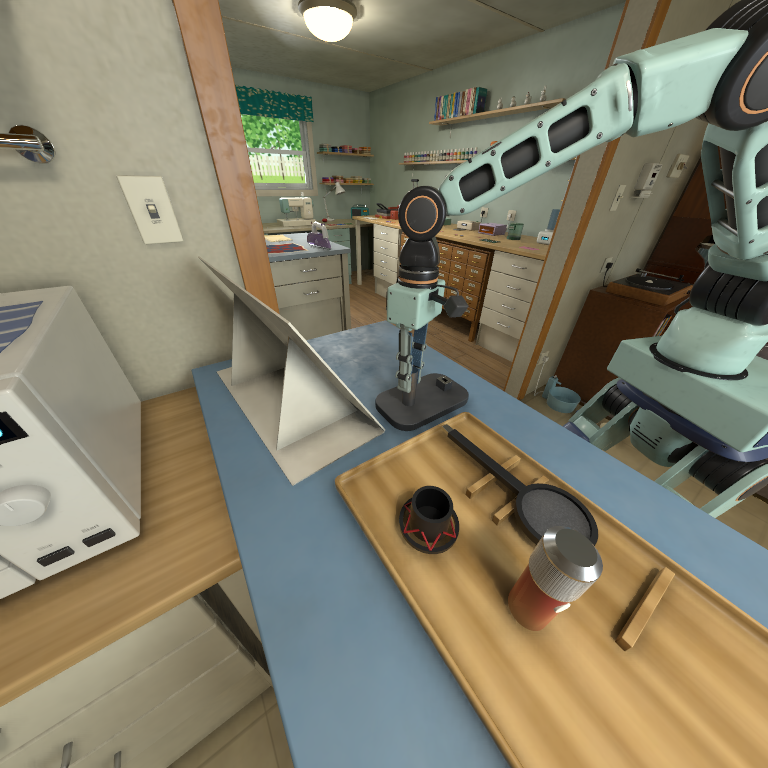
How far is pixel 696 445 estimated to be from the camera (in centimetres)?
65.8

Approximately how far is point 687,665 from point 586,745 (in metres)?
0.14

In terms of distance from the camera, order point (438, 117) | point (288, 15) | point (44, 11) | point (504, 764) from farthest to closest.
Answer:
1. point (438, 117)
2. point (288, 15)
3. point (44, 11)
4. point (504, 764)

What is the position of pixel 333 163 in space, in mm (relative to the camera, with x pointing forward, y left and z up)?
(3901, 674, 2944)

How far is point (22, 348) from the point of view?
0.34 meters

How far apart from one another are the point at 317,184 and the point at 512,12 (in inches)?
104.92

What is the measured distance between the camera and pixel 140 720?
0.52m

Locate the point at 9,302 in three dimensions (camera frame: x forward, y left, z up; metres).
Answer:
(0.461, 0.591, 0.129)

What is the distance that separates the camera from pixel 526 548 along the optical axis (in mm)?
385

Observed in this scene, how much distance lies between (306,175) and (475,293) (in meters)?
2.95

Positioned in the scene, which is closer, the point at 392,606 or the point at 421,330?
the point at 392,606

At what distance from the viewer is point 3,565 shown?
1.161 ft

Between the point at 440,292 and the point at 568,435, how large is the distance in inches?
14.68

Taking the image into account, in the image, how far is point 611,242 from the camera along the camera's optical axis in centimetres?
171.2

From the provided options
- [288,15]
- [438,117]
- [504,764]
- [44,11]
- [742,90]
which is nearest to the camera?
[504,764]

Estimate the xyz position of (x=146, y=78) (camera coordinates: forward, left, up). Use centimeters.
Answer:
(49.3, 40.0, 51.5)

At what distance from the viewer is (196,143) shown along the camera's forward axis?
563mm

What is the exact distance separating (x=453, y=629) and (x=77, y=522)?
48.3 cm

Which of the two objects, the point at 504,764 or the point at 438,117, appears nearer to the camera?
the point at 504,764

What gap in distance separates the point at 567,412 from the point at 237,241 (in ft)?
6.83

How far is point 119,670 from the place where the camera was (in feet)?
1.42

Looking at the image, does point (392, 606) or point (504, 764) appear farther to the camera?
point (392, 606)

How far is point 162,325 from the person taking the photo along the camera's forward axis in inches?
26.55
